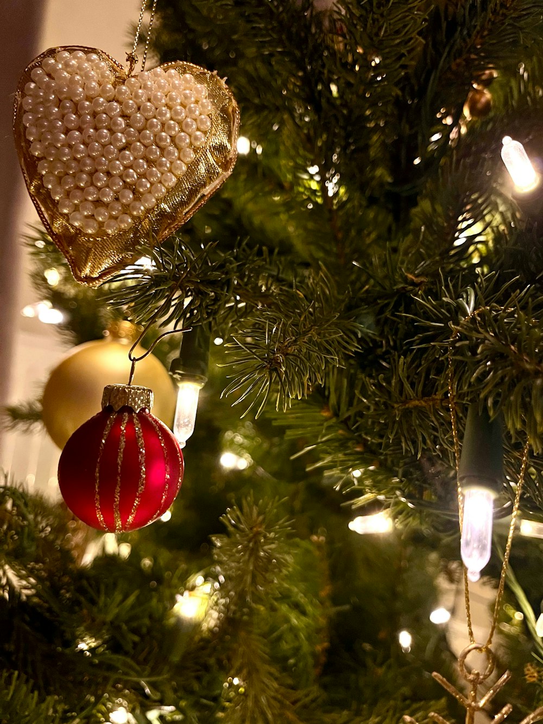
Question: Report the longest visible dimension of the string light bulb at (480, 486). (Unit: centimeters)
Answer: 3.7cm.

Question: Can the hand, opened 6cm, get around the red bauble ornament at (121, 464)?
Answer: Yep.

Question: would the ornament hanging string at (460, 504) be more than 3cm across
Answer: Nope.

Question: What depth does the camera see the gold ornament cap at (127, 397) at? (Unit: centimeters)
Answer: 22.7cm.

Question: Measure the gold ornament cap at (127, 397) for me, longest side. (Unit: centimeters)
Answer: 1.2cm.

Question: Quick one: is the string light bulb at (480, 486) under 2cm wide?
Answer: Yep.

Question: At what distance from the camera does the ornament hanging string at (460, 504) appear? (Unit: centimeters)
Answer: 21.5cm.

